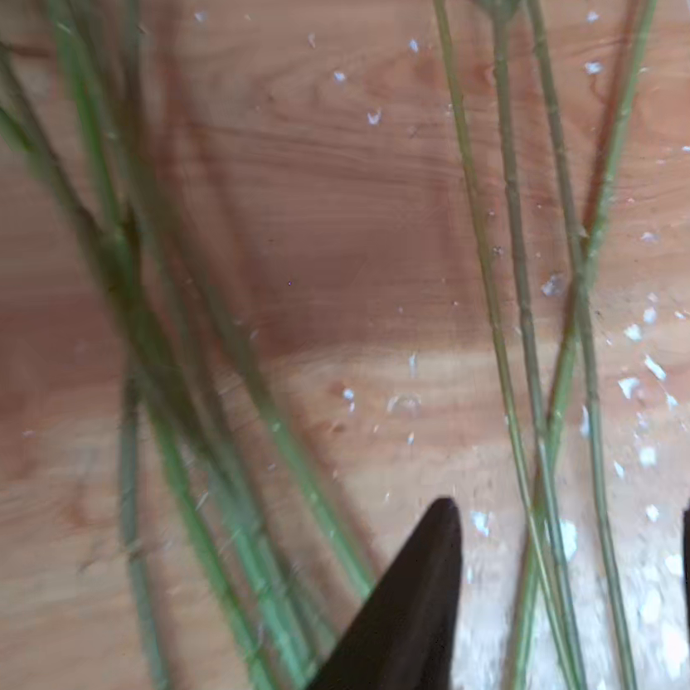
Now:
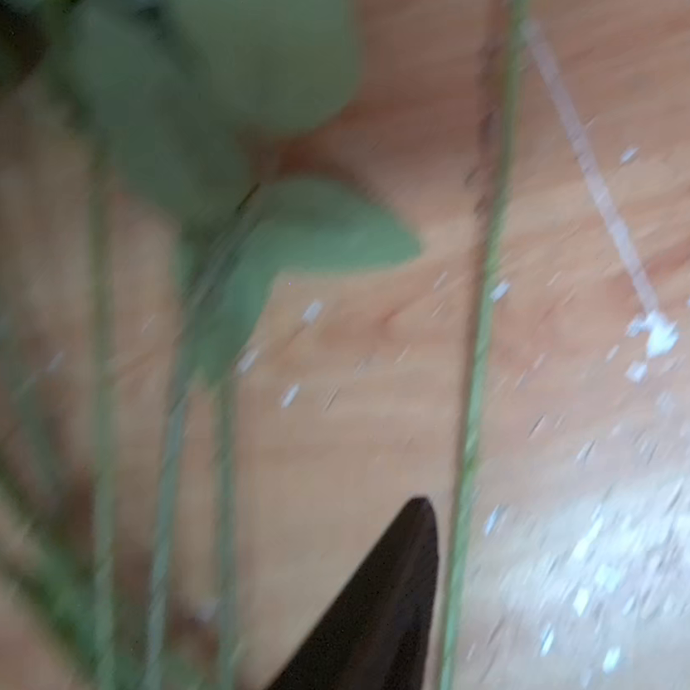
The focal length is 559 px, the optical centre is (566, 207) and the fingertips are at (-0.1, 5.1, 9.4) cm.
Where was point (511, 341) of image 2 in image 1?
[598, 116]
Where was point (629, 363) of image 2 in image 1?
out of view
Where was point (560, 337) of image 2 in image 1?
[642, 122]
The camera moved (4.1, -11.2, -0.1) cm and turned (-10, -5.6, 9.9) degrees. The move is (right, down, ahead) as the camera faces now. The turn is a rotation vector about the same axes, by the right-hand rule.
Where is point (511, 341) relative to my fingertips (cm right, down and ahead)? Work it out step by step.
Match in image 1: (598, 116)
Lens distortion: small
Without the rotation = (598, 116) rotated by (10, 5.6, -9.9) degrees = (630, 2)
Shift in y = 2 − 341 = -339 px
Pixels from centre = 2 − 207 = -205 px
Depth = (focal length × move down − pixels from centre × move ahead) / shift = (559 × (-11.2) − (-205) × (-0.1)) / (-339) = (-6260.8 − 20.5) / (-339) = -6281.3 / (-339) = 18.5 cm
Right of the camera ≈ -1.8 cm
Down from the camera ≈ 4.2 cm
Offset = (right, down, depth) − fingertips = (-1.8, 4.2, 18.5) − (-0.1, 5.1, 9.4) = (-1.7, -0.9, 9.1) cm
Would closing now pinch that exact spot? no
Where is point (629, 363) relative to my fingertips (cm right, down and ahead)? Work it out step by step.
Match in image 1: out of view, so can't triangulate
Estimated depth ≈ 19.6 cm
Right of the camera ≈ 2.2 cm
Down from the camera ≈ 5.1 cm
Offset = (right, down, depth) − fingertips = (2.2, 5.1, 19.6) − (-0.1, 5.1, 9.4) = (2.3, 0.0, 10.2) cm
Would closing now pinch that exact spot? no
